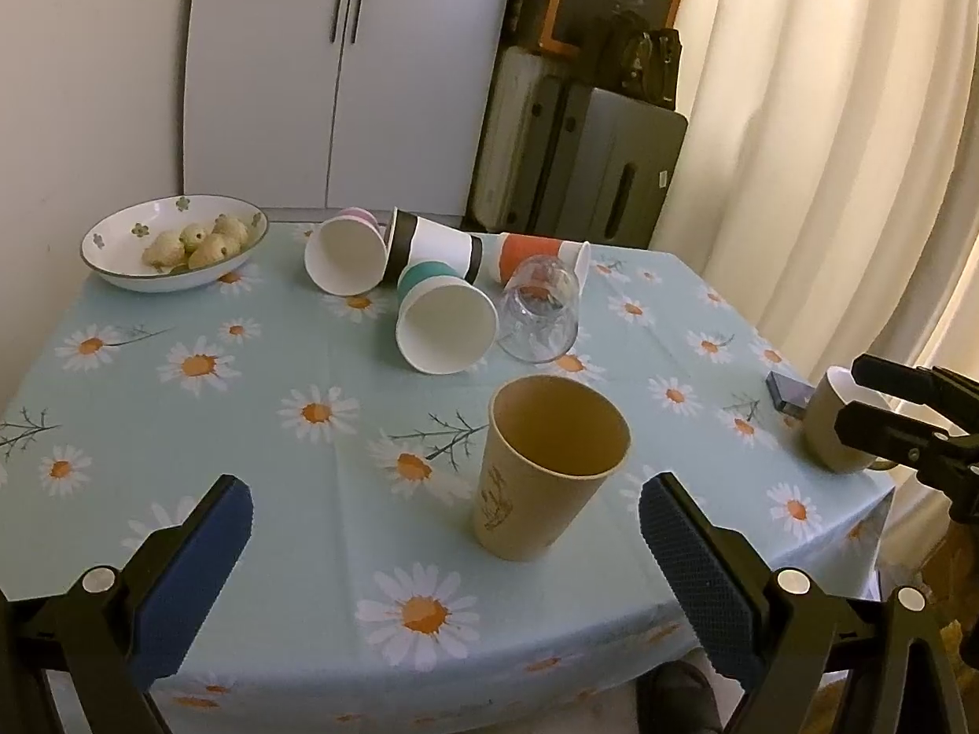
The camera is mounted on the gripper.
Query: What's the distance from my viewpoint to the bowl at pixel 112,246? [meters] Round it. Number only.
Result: 0.43
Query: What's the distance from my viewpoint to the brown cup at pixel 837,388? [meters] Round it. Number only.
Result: 0.35
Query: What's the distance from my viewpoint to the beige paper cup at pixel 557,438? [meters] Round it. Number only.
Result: 0.26
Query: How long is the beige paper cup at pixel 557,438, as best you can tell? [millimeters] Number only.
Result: 96
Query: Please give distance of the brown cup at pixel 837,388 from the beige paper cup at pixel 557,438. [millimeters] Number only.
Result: 316
